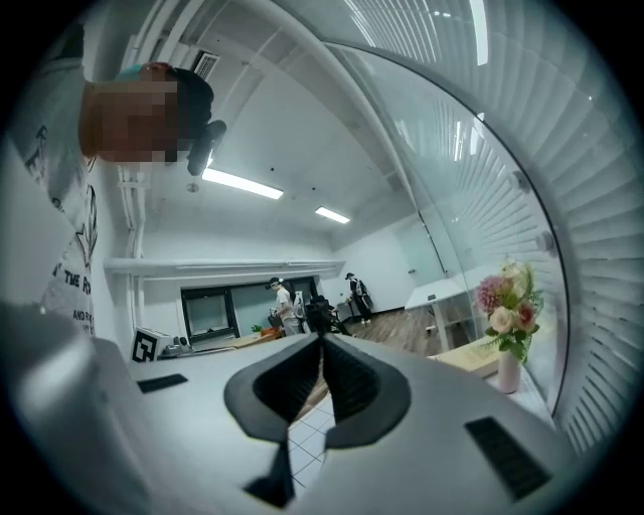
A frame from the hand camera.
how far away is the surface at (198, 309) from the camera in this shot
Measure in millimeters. Around 2475 mm.
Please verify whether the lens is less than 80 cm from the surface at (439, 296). no
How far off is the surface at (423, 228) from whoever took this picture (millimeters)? About 3747 mm from the camera.
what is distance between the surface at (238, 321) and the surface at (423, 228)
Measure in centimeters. The distance is about 514.4 cm.
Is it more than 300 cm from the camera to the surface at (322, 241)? yes
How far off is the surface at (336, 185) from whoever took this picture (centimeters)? Looks like 344.9 cm.
